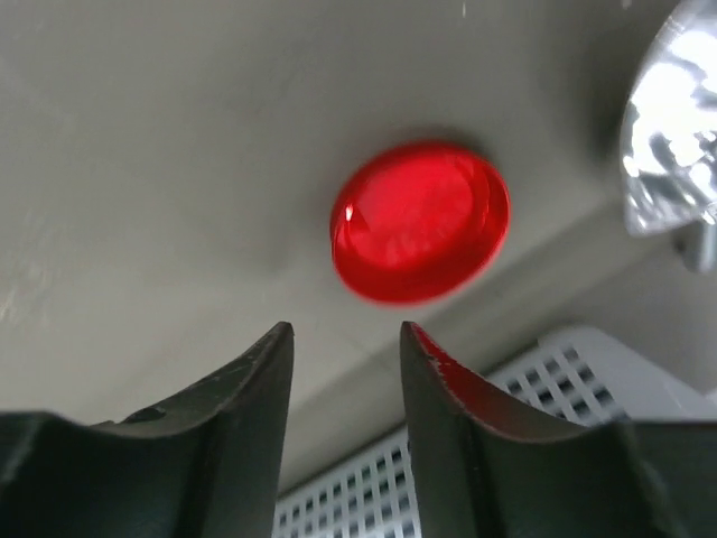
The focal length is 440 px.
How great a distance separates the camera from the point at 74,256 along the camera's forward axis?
13.9 centimetres

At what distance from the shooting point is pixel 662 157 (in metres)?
0.162

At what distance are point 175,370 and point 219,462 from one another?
0.444 feet

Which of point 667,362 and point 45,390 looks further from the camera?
point 667,362

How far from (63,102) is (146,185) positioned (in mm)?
29

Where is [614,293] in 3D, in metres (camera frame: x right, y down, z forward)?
(0.132, 0.010, 0.224)

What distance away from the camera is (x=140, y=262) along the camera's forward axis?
0.481 ft

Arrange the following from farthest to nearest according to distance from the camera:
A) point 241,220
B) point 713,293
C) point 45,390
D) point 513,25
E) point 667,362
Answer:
point 667,362, point 713,293, point 45,390, point 241,220, point 513,25

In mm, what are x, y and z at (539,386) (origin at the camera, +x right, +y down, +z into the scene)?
(87, 55, 211)

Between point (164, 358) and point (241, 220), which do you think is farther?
point (164, 358)

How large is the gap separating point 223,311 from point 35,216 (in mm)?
67

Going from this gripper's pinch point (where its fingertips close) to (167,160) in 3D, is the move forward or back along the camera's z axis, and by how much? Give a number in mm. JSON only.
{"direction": "back", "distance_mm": 22}

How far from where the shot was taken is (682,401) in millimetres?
173

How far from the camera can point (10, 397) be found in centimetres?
17.2

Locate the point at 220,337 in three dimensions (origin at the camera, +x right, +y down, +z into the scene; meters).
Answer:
(-0.056, 0.026, 0.178)

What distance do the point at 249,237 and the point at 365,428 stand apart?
0.150 metres

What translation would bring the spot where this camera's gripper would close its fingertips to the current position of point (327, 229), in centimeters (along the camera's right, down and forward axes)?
(-0.7, -3.6, 0.7)

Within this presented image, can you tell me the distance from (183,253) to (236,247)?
0.70 inches

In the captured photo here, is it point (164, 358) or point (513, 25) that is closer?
point (513, 25)

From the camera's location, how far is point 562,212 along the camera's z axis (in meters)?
0.178

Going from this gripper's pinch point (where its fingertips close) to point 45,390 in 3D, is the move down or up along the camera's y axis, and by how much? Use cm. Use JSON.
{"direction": "down", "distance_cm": 2.7}

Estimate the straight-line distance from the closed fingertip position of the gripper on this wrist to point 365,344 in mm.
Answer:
56

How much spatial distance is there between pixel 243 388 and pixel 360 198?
7.9 centimetres

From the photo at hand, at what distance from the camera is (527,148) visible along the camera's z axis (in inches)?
6.04

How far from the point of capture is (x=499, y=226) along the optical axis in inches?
6.35

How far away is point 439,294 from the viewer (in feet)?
0.573

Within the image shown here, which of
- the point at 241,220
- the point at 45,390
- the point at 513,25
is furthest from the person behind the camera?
the point at 45,390
